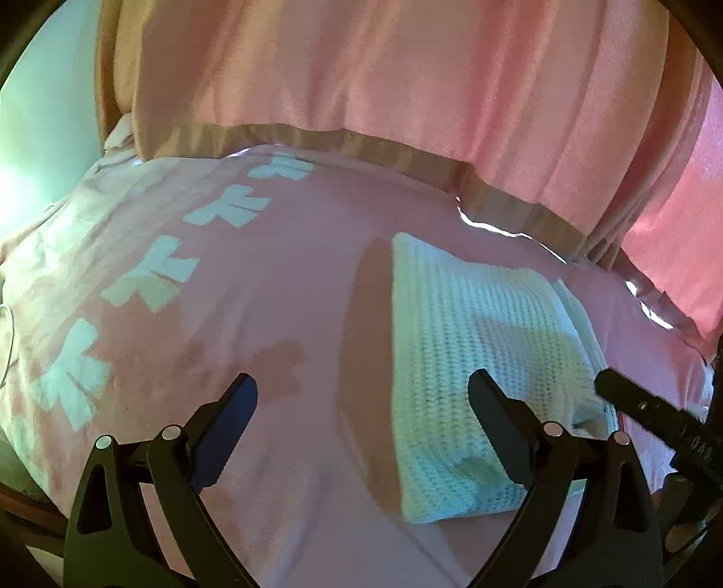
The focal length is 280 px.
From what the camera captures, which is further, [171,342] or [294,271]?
[294,271]

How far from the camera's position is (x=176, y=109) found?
32.4 cm

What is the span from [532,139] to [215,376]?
49.2 cm

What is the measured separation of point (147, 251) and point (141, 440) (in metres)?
0.216

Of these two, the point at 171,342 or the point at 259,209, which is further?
the point at 259,209

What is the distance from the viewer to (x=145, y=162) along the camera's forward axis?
36.0 cm

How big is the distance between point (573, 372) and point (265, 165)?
1.684 ft

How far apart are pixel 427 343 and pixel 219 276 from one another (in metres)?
0.208

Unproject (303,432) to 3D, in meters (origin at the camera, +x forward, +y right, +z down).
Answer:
(0.180, -0.041, 0.097)

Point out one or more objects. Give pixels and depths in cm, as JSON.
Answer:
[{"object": "pink bedspread", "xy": [280, 281], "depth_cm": 27.1}, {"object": "folded white knit garment", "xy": [484, 353], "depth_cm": 17.2}]

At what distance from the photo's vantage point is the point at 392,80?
33.2 cm

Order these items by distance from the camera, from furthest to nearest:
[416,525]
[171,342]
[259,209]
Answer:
[259,209] > [171,342] > [416,525]

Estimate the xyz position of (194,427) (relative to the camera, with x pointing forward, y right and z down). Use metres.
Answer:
(0.069, -0.052, 0.041)

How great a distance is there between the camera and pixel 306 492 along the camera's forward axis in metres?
0.150

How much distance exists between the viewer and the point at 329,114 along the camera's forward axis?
390 mm

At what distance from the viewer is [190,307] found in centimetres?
22.6

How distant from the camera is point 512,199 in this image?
40.0cm

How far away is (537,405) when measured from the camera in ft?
0.500
